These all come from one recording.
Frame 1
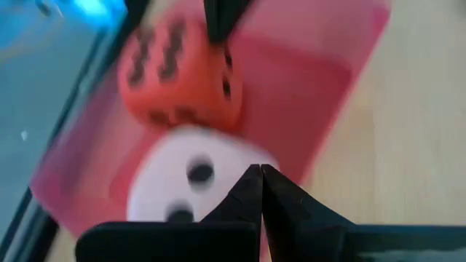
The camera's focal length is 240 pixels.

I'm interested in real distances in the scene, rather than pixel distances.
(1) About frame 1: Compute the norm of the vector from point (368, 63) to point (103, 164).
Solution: Approximately 11.5 inches.
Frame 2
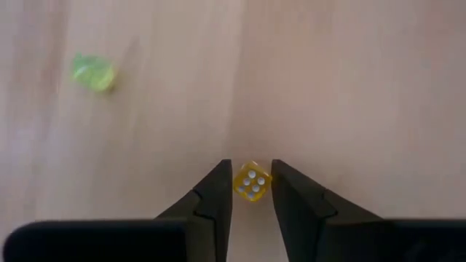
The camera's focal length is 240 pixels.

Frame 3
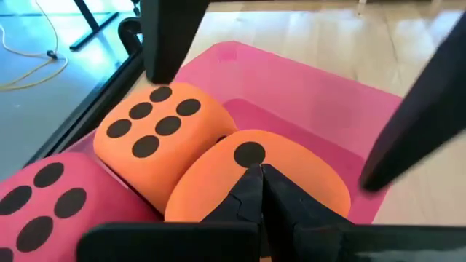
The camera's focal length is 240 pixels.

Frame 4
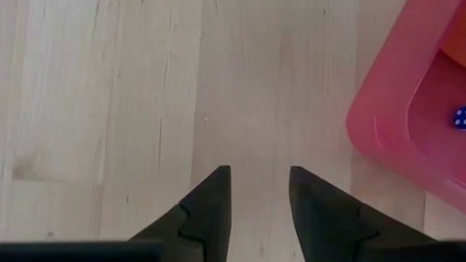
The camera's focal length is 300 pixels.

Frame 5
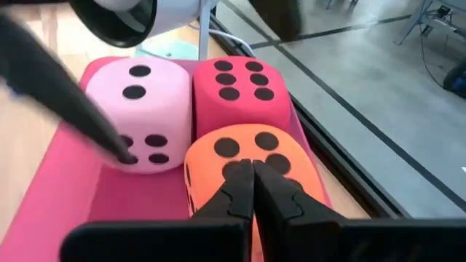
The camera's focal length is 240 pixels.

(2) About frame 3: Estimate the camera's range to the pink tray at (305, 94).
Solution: Approximately 9.7 inches.
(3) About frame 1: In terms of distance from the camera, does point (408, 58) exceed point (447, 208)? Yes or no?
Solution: Yes.
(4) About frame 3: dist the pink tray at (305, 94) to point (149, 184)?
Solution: Approximately 7.1 inches.
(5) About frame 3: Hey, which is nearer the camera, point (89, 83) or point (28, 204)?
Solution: Point (28, 204).
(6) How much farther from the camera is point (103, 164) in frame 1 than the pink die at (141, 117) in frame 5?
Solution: 3.3 inches.
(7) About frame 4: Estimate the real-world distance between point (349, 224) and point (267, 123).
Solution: Approximately 4.3 inches.
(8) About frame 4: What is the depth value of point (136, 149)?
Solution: Approximately 6.5 inches.
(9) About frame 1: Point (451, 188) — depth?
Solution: Approximately 6.9 inches.
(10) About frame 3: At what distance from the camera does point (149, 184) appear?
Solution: Approximately 5.2 inches.
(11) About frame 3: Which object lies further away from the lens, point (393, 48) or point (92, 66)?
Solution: Point (92, 66).
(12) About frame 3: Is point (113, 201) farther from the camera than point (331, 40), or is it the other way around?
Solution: Point (331, 40).
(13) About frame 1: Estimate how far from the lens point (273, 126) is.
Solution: Approximately 8.9 inches.
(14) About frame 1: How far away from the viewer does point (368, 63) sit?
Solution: Approximately 9.0 inches.
